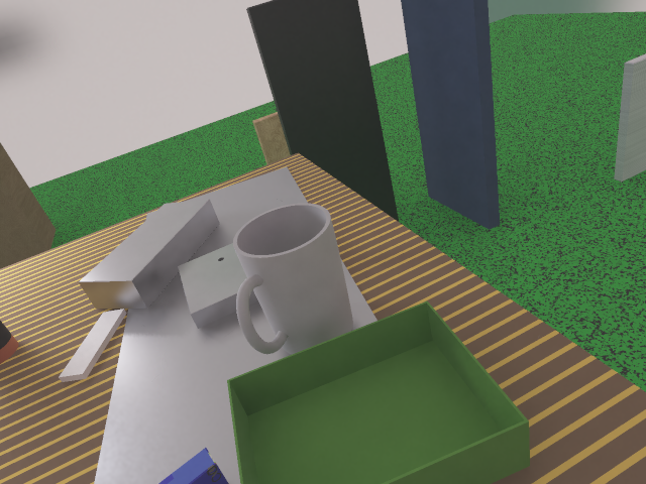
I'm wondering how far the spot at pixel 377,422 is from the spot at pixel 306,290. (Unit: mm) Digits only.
113
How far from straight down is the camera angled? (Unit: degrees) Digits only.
60
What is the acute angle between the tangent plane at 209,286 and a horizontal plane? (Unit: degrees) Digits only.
0
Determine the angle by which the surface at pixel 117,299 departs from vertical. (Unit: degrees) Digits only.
0
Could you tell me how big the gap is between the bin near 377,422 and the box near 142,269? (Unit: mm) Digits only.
233
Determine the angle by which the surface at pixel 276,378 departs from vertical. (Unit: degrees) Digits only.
0
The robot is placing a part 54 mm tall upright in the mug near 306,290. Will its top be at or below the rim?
Yes.
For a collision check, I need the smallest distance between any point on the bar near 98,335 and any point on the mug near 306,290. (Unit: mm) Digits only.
202
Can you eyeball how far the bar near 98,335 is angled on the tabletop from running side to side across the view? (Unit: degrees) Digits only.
87
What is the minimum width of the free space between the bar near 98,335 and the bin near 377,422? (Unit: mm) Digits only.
200
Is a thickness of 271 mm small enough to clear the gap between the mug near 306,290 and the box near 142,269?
No.
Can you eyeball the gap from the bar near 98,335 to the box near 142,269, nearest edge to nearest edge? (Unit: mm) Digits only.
6
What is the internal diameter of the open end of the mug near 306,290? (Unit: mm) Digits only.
78
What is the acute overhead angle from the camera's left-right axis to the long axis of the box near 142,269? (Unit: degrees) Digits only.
74
